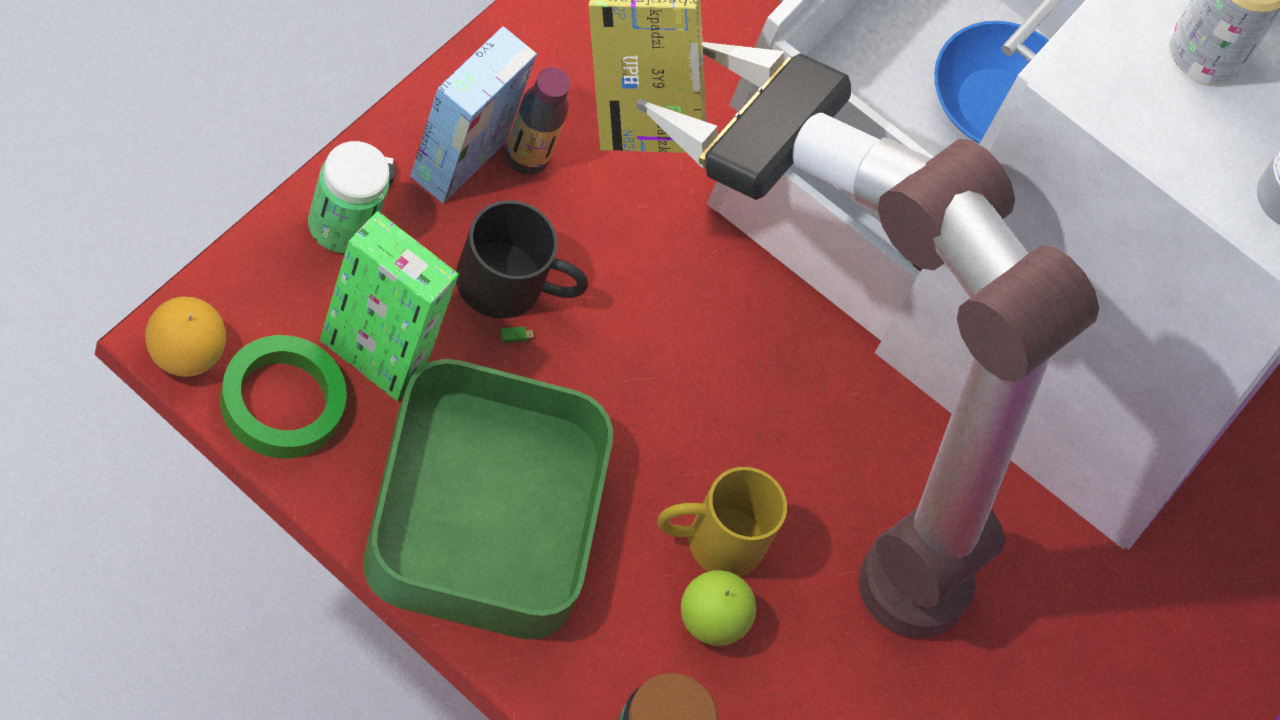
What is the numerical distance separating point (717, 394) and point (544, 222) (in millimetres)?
219

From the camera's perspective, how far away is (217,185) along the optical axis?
4431 millimetres

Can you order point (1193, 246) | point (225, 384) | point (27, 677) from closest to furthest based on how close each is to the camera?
point (1193, 246)
point (225, 384)
point (27, 677)

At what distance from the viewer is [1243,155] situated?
10.545 ft

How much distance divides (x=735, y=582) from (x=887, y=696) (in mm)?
172

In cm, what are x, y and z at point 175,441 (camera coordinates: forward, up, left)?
(428.3, -8.7, 49.5)

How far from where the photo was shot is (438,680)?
166.20 inches

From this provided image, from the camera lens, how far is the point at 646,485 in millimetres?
3516

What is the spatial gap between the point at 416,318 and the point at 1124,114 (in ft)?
2.028

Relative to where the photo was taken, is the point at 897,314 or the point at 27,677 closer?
the point at 897,314

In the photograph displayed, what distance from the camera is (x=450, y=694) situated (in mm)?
4217

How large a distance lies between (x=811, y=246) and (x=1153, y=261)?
0.423m

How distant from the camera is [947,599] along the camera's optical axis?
348.6 centimetres

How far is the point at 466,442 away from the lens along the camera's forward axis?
349.5 centimetres

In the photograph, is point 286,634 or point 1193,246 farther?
point 286,634

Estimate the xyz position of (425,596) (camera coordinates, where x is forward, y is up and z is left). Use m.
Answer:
(3.386, -0.199, 0.181)

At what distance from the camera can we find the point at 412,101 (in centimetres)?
364.1
